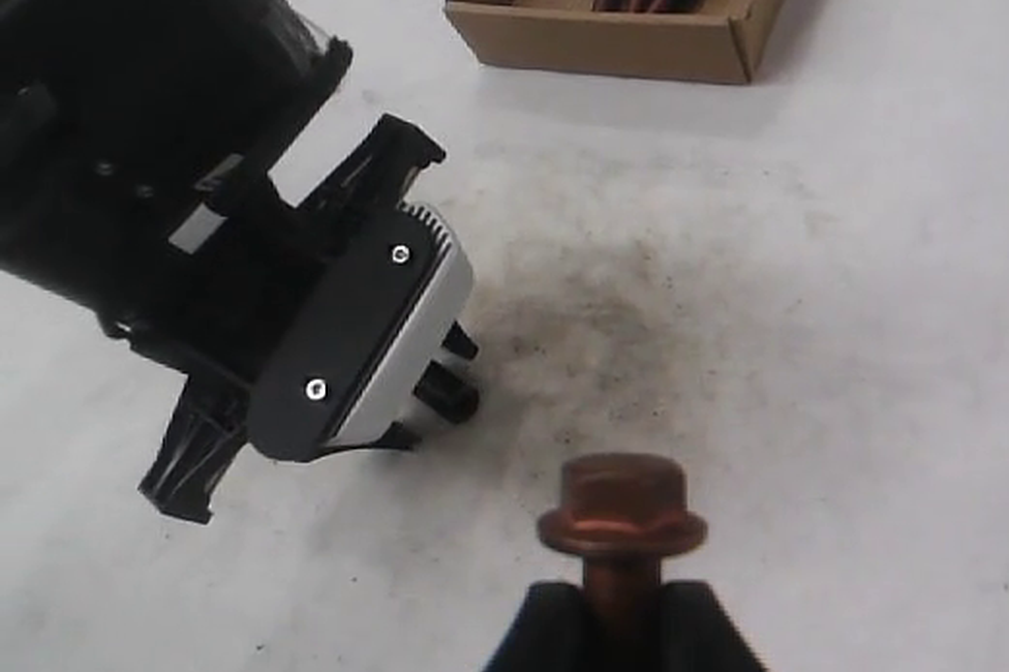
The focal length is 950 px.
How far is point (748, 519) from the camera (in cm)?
35.3
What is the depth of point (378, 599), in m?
0.39
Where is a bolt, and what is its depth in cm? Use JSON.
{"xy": [622, 518], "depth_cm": 10.5}
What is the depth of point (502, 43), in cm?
47.4
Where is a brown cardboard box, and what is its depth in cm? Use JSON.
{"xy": [523, 14], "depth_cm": 44.8}
